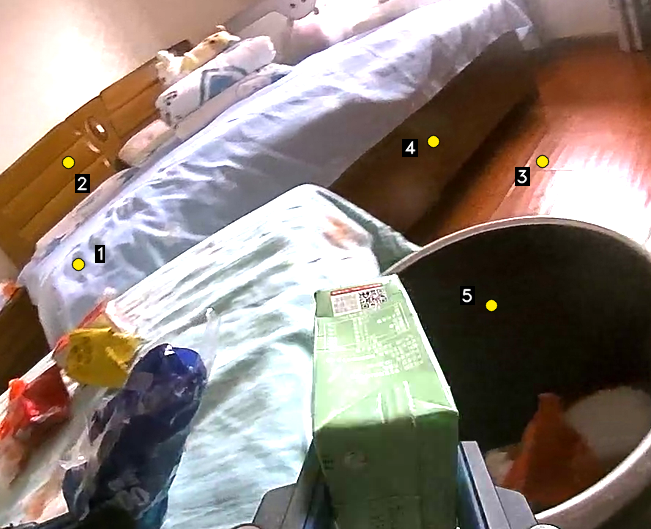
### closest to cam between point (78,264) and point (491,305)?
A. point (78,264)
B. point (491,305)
B. point (491,305)

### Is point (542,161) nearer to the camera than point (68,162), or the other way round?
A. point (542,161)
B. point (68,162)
A. point (542,161)

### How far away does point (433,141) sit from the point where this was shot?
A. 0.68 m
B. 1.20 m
B. 1.20 m

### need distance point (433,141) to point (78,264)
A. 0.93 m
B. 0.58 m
A. 0.93 m

